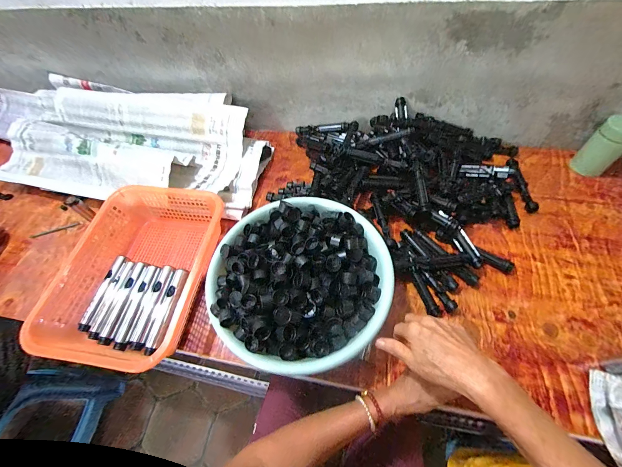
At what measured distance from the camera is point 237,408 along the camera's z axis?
104.1cm

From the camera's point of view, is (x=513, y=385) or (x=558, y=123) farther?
(x=558, y=123)

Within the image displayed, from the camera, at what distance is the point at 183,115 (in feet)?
2.296

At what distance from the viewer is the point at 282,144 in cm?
78.3

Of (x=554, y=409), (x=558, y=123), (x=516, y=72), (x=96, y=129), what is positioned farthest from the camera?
(x=96, y=129)

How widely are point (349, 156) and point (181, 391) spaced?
3.540ft

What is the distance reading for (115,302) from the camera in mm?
531

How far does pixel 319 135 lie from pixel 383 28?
0.263 m

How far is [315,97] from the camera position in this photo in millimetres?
712

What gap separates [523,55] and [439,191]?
304 millimetres

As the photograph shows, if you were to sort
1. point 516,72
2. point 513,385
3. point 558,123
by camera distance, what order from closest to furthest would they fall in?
point 513,385, point 516,72, point 558,123

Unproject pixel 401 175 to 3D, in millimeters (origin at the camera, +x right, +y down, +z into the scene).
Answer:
(206, -131, 638)

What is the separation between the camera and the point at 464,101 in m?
0.647

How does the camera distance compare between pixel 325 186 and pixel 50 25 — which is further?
pixel 50 25

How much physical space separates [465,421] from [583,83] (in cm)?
95.2

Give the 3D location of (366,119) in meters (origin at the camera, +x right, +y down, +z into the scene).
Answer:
(0.143, -0.292, 0.722)

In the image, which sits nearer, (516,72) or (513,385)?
(513,385)

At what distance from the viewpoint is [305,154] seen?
0.732 metres

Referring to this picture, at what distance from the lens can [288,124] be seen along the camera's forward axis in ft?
2.572

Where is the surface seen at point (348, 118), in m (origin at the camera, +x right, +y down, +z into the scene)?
(0.096, -0.298, 0.727)

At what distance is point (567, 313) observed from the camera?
1.605ft

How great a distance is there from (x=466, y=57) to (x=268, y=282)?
1.953ft

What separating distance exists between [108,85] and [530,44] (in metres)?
1.036
